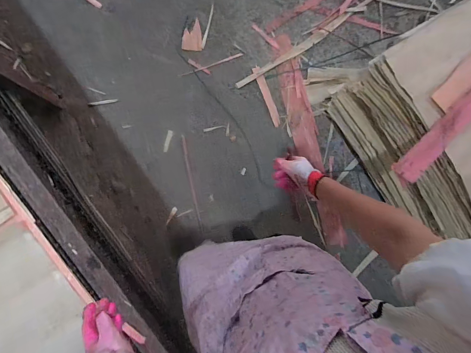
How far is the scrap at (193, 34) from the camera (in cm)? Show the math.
Endpoints: (196, 18), (196, 51)
Actual size ≈ 17.8 cm
Size in pixels = 51 − 18 = 33 px
Focal length ≈ 270 px
Depth = focal length × actual size ÷ size in pixels = 270 × 17.8 ÷ 33 = 145.6 cm
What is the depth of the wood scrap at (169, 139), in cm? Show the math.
Endpoints: (171, 130), (164, 152)
Actual size ≈ 12.4 cm
Size in pixels = √((171 − 164)² + (152 − 130)²) = 23 px
Depth = focal length × actual size ÷ size in pixels = 270 × 12.4 ÷ 23 = 145.6 cm
